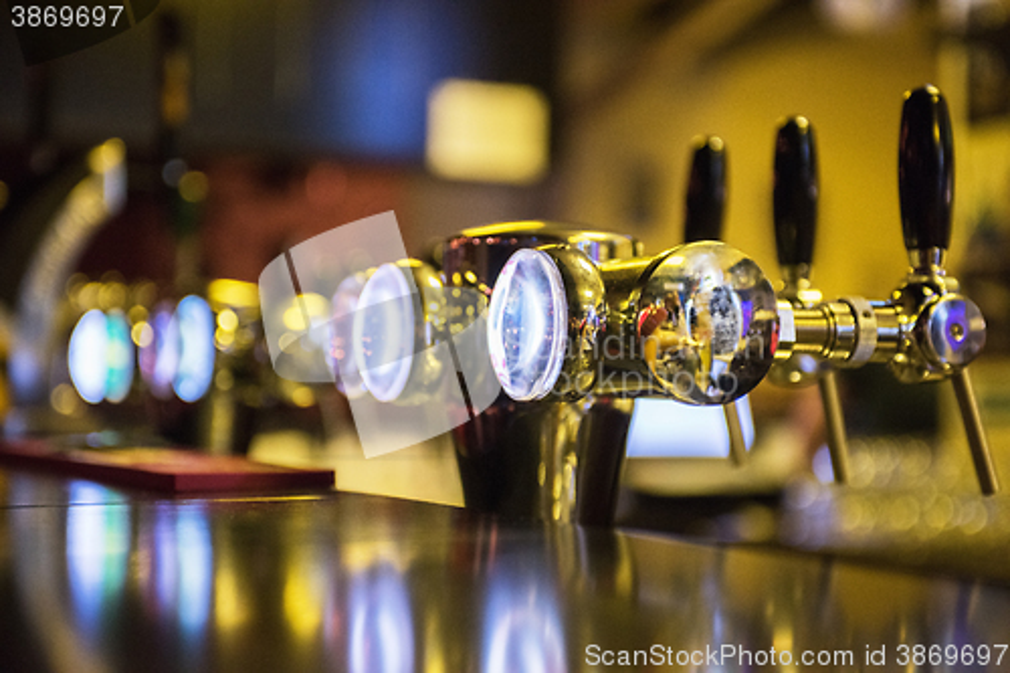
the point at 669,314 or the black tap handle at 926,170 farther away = the black tap handle at 926,170
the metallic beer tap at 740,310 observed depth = 32.7 inches
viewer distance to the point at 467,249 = 42.0 inches
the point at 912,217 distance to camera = 40.1 inches
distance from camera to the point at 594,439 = 41.1 inches
